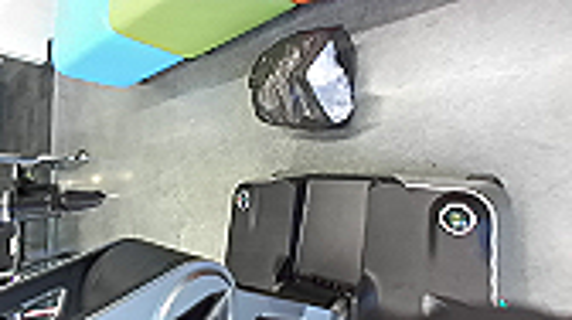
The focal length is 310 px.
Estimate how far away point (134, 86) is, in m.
1.883
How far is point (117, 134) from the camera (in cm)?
199.9
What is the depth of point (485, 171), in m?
0.774
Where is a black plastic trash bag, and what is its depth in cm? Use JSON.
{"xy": [301, 76], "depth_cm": 86.9}
